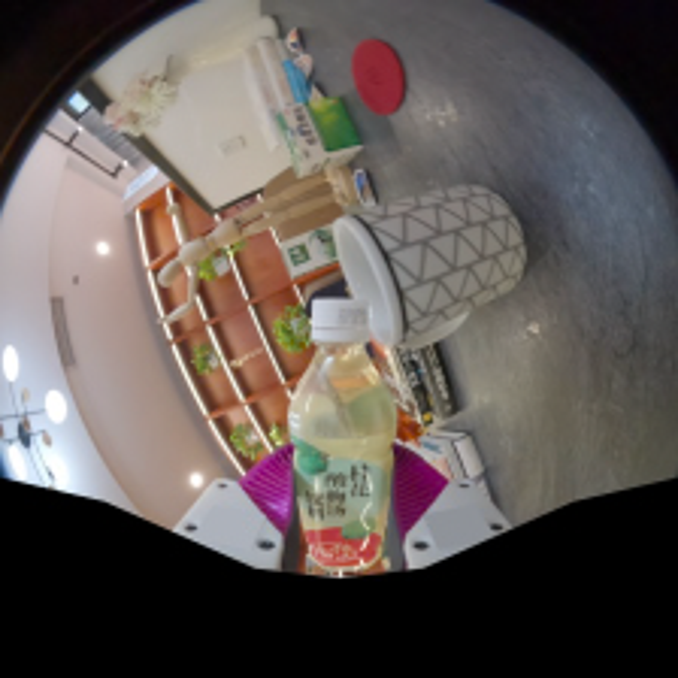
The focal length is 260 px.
### depth of the surface at x=258, y=240
Answer in a sentence.
Its depth is about 2.26 meters.

### Depth comparison between the surface at x=171, y=255 and the surface at x=510, y=243: which is farther? Answer in a sentence.
The surface at x=171, y=255 is more distant.

### The surface at x=434, y=234 closer than the surface at x=146, y=177? Reply YES or NO.
YES.

### Need depth of the surface at x=131, y=401 from the camera. Tell me briefly.
1.85 meters from the camera.

### Find the real distance, not the image one, between the surface at x=146, y=177 and the surface at x=434, y=234. Tell me briefly.
Roughly 3.14 meters.

### depth of the surface at x=252, y=428
Tell me briefly.
2.34 meters, roughly.

